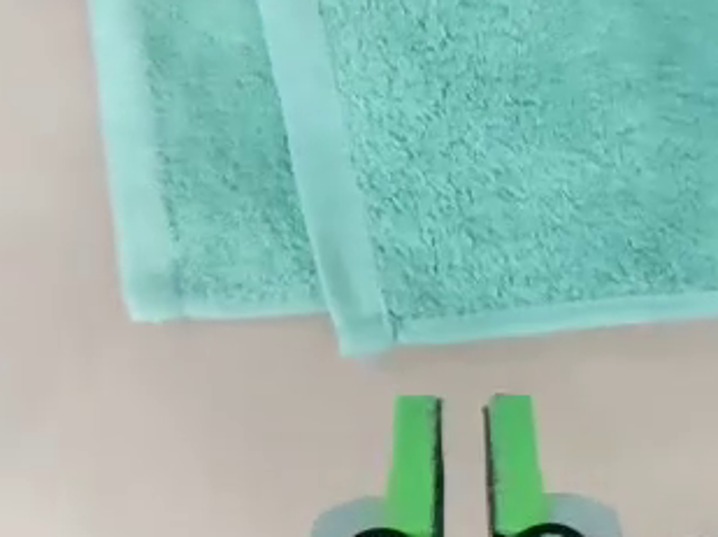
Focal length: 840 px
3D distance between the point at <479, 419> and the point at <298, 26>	13.1 cm
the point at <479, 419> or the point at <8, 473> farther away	The point at <8, 473>
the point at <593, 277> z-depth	23.6 cm
